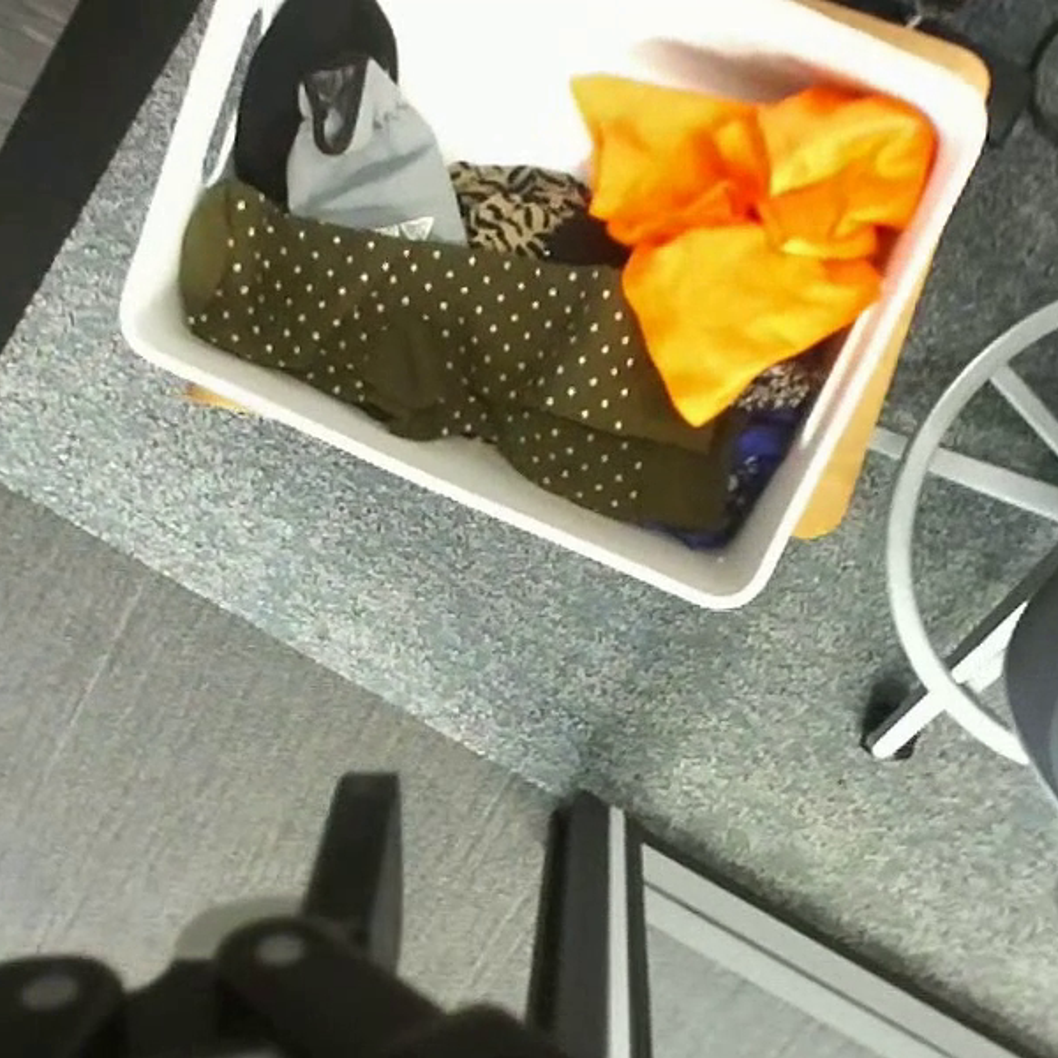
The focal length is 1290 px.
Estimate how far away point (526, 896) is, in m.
1.771
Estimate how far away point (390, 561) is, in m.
1.670
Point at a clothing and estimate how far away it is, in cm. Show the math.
Pixel: (468, 341)
Edge pixels: (187, 231), (730, 440)
Size in pixels = √((730 − 187)² + (440 − 231)²) = 582 px
Real size ≈ 34.1 cm
Distance = focal length × real size ÷ size in pixels = 1290 × 34.1 ÷ 582 = 75.6 cm
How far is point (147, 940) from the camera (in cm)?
184.6
